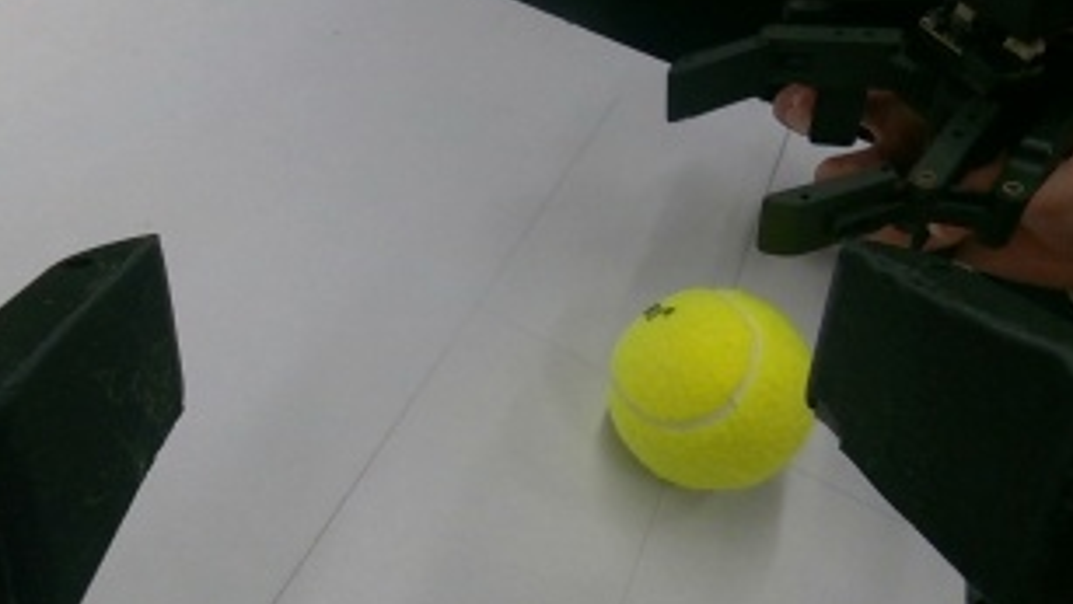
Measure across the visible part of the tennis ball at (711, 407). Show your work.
Physical span ≈ 6.2 cm
Edge pixels: (711, 291), (711, 487)
Apparent span = 487 - 291 = 196 px
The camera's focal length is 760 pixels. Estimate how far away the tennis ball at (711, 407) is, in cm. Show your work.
Depth = focal length * physical span / apparent span = 760 * 6.2 / 196 = 24.0 cm
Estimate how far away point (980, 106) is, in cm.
25.1
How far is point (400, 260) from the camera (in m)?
0.32
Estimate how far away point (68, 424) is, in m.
0.07
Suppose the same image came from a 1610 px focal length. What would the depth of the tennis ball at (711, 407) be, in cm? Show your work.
Depth = focal length * physical span / apparent span = 1610 * 6.2 / 196 = 50.9 cm
